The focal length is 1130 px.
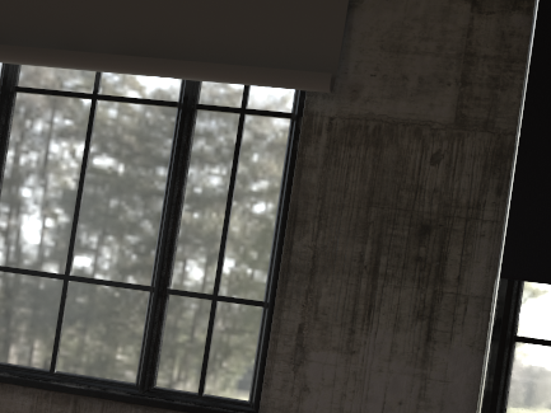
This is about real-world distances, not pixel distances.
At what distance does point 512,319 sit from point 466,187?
0.72 metres

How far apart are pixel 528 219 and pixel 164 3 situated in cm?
233

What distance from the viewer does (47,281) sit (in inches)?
255

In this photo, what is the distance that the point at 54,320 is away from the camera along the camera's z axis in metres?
6.44

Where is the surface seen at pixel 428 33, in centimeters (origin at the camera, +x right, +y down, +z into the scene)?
(80, -90, 597)

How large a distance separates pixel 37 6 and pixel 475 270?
9.50ft

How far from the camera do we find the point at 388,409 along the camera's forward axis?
570 centimetres

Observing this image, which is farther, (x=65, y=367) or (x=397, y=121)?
(x=65, y=367)

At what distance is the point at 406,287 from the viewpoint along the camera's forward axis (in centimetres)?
578

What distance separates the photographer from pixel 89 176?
21.4 feet

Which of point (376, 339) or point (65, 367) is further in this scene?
point (65, 367)

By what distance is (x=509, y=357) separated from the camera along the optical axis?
5652 millimetres

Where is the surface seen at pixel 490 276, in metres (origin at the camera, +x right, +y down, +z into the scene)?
(1.09, 0.35, 5.66)

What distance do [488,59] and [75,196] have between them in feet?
7.95

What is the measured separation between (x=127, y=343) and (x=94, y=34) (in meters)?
1.72

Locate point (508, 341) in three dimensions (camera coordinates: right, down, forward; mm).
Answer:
(1188, 685, 5660)

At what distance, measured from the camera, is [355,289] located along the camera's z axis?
19.2 feet

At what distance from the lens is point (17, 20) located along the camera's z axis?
21.8ft

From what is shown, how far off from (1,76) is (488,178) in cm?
290

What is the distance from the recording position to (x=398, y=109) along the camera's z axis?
5948 mm
